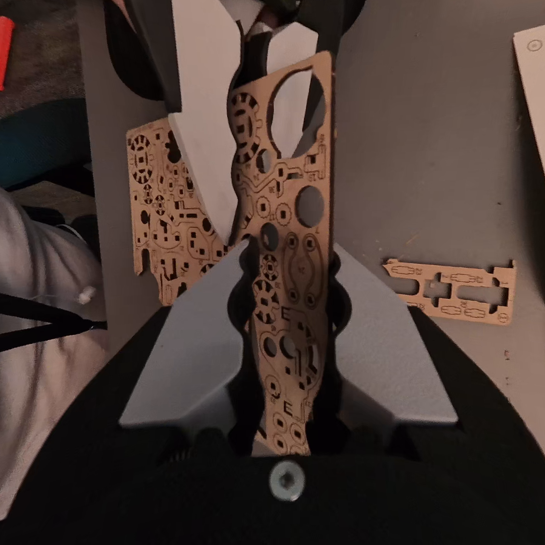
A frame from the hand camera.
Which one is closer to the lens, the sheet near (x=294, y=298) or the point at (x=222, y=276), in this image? The point at (x=222, y=276).
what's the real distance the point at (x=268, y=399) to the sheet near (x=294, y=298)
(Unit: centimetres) 6.1 cm.
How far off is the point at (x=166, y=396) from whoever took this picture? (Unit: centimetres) 7.0 cm.
